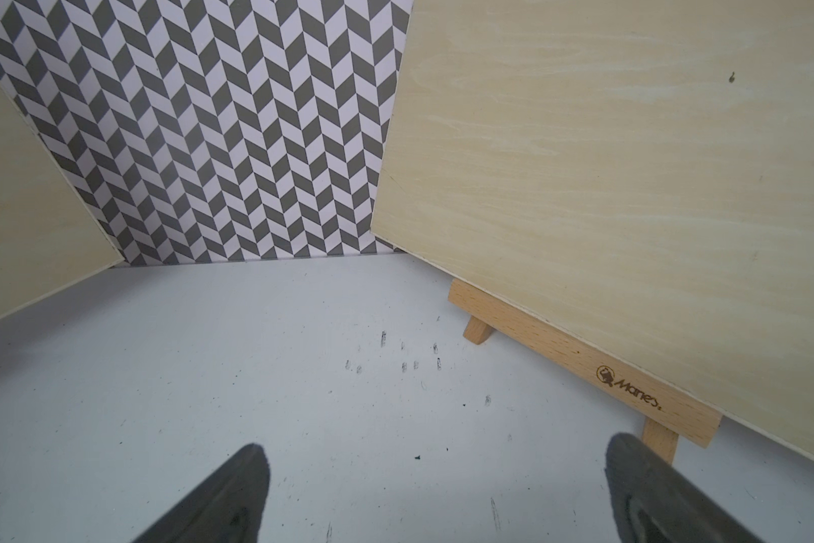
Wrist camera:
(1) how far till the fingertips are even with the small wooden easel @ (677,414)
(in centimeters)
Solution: Roughly 8.3 cm.
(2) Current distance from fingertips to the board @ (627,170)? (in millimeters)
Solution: My estimate: 208 mm.
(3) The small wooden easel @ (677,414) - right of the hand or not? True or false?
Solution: true
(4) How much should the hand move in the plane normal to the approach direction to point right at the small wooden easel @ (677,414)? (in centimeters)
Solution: The gripper should go 15.8 cm to the right and 7.8 cm down.
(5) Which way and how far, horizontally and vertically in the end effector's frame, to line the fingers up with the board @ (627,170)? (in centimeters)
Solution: Aligning the claw with the board @ (627,170) in gripper coordinates takes 13.3 cm to the right and 4.1 cm up.
